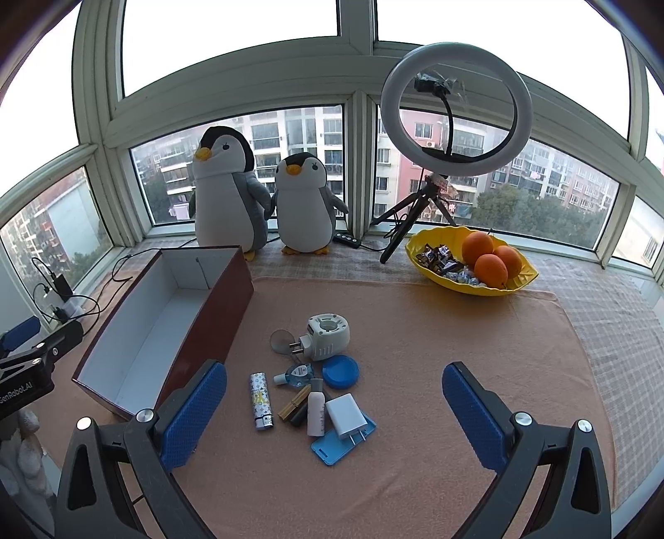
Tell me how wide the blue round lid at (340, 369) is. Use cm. 4.9
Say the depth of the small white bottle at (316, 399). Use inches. 11.2
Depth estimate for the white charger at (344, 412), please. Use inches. 10.8
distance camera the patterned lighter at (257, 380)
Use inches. 12.8
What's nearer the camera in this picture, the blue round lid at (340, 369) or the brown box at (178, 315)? blue round lid
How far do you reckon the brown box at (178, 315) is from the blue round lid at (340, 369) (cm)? 32.3
